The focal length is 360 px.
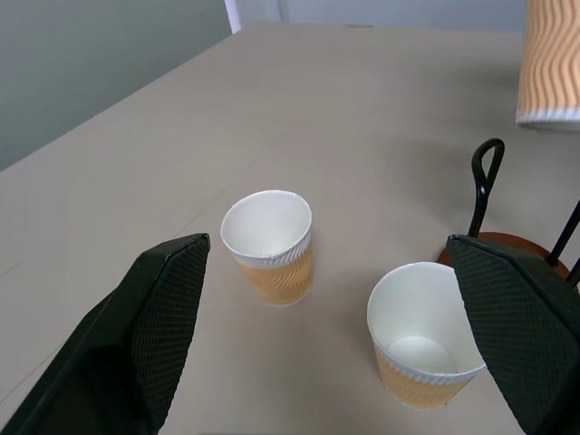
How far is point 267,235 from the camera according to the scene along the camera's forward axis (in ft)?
1.04

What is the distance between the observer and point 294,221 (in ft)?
1.00

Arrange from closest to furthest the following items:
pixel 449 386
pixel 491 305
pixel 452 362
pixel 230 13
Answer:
pixel 491 305 < pixel 449 386 < pixel 452 362 < pixel 230 13

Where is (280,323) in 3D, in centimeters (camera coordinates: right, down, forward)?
(-0.8, 9.0, 30.9)

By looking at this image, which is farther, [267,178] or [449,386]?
[267,178]

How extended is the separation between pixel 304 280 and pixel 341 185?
150mm

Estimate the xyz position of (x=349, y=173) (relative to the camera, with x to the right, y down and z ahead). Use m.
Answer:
(0.071, -0.054, 0.428)

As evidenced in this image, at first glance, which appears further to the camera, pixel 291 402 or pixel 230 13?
pixel 230 13

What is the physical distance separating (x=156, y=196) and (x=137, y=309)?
0.42 meters

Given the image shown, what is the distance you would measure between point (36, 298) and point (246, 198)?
0.26 metres

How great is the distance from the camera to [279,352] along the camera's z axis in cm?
29.0

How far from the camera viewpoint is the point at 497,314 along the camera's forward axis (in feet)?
0.26

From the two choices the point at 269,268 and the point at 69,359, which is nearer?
the point at 69,359

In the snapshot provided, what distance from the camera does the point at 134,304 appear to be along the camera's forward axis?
0.212ft

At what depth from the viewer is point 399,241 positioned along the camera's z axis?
1.145 ft

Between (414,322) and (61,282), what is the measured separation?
35.6 centimetres

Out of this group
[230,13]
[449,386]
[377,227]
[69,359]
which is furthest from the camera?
[230,13]

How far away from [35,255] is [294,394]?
1.142ft

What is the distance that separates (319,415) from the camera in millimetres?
253

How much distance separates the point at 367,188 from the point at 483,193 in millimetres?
176

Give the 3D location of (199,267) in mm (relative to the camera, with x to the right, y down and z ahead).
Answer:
(-24, 13, 97)

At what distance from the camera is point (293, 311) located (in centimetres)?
31.6

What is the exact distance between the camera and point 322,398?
0.854 ft
